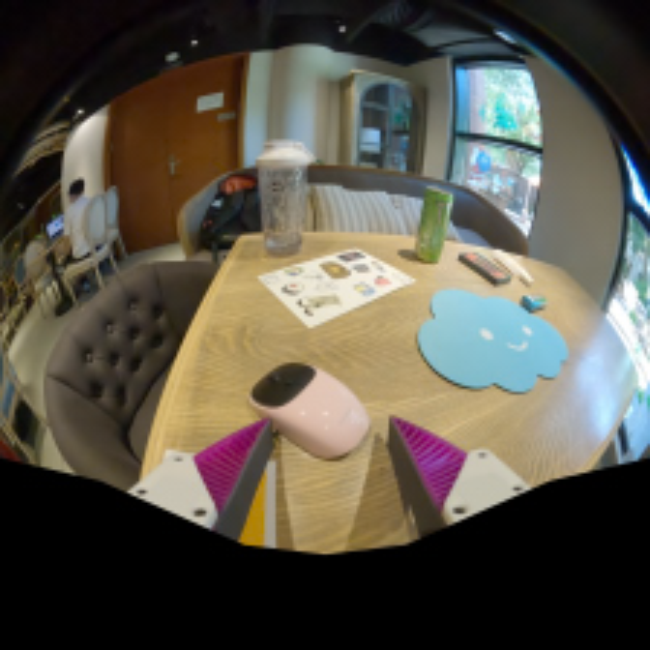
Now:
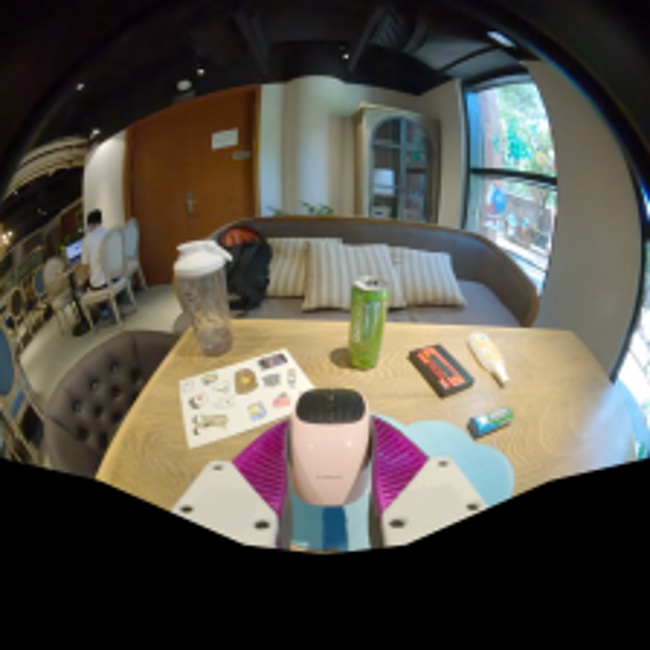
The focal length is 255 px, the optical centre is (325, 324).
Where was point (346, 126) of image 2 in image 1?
[334, 89]
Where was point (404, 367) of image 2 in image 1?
[457, 265]
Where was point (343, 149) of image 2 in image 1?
[330, 110]
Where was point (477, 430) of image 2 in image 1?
[530, 306]
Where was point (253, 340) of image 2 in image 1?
[320, 244]
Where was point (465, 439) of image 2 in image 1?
[524, 311]
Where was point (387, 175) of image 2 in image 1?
[374, 134]
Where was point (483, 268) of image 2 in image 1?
[473, 218]
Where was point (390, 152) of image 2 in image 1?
[377, 114]
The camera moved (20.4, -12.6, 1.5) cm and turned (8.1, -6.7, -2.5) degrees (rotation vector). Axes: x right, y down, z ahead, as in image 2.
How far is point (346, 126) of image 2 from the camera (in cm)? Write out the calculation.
Match in image 1: (334, 89)
Lens distortion: too large to triangulate
Depth by eye ≈ 216.8 cm
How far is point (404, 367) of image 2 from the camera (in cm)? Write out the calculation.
Match in image 1: (457, 265)
Lens distortion: too large to triangulate
Depth by eye ≈ 44.7 cm
